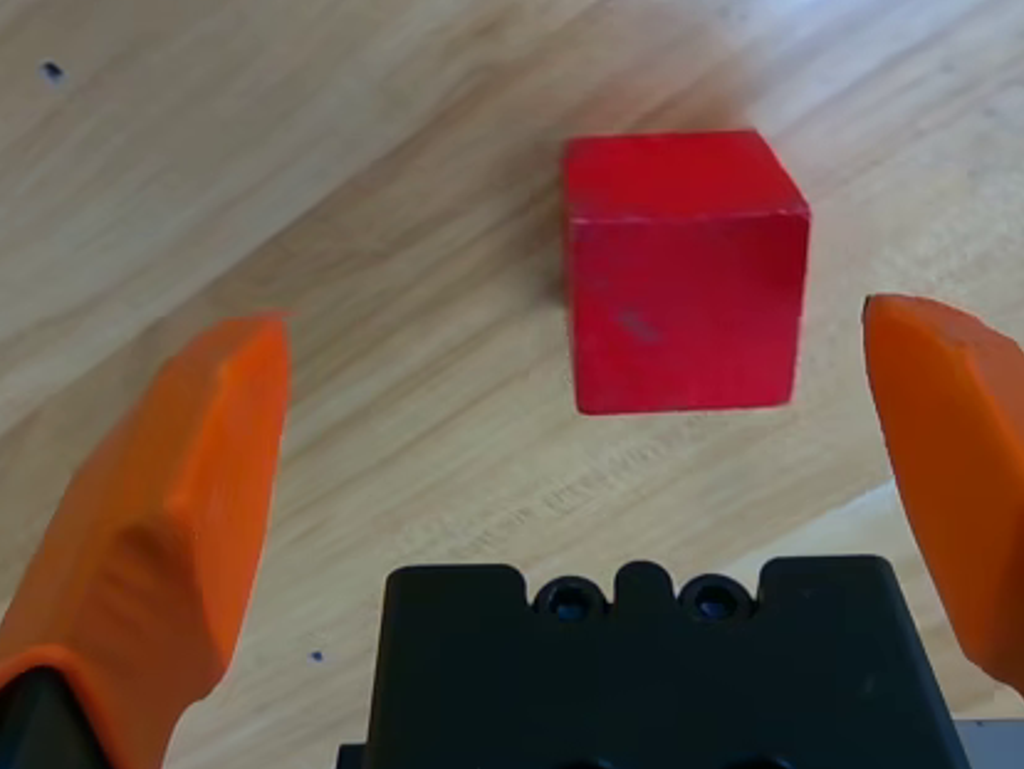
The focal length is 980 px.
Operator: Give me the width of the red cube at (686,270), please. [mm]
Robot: 41
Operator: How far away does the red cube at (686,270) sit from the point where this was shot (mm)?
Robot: 166
